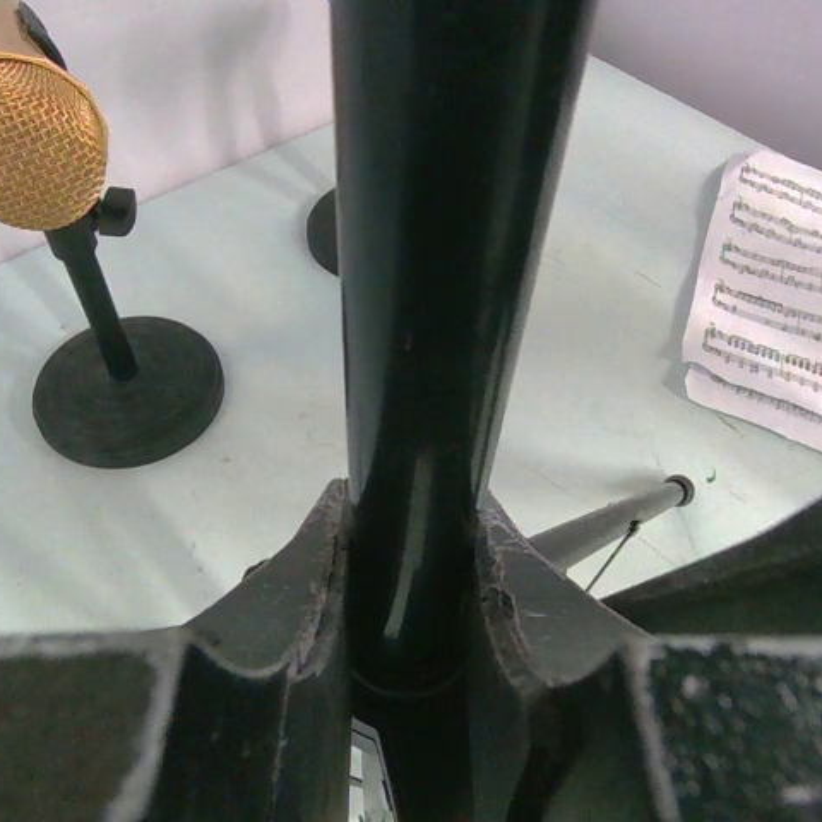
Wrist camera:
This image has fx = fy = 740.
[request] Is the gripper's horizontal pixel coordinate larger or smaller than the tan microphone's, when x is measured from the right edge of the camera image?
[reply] Smaller
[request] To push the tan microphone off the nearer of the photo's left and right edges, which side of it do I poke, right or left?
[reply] Right
